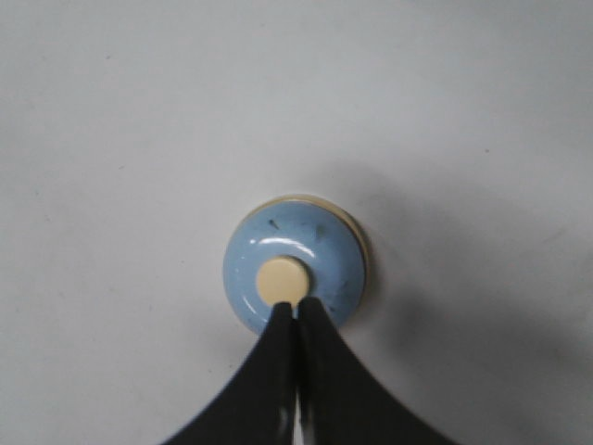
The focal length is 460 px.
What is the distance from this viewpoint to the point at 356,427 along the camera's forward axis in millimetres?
64

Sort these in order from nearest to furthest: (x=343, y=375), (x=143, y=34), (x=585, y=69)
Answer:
1. (x=343, y=375)
2. (x=585, y=69)
3. (x=143, y=34)

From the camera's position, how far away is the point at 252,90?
0.691ft

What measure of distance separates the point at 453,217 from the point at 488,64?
6.7cm

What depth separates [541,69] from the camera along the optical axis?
0.193 metres

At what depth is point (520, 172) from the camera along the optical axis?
196 millimetres

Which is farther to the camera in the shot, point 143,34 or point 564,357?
point 143,34

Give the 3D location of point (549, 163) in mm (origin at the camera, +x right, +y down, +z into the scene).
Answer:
(108, -20, 194)

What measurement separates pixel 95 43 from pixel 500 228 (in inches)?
8.08

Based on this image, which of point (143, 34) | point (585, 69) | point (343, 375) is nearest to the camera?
point (343, 375)

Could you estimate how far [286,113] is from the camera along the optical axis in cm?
20.8

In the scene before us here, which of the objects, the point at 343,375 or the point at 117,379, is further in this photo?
the point at 117,379

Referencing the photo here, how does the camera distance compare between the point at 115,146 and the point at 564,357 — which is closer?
the point at 564,357

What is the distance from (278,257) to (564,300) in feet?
0.411

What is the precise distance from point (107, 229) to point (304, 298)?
5.66 inches

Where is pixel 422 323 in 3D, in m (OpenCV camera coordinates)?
(0.058, 0.050, 0.204)

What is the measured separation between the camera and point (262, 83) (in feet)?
0.688

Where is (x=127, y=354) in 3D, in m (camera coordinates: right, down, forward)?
(-0.081, 0.070, 0.224)

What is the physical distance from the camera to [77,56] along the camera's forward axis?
8.74 inches

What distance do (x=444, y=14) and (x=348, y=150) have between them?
70mm

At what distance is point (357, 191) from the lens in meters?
0.205

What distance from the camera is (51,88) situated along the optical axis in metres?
0.224

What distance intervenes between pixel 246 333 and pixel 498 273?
0.382 ft
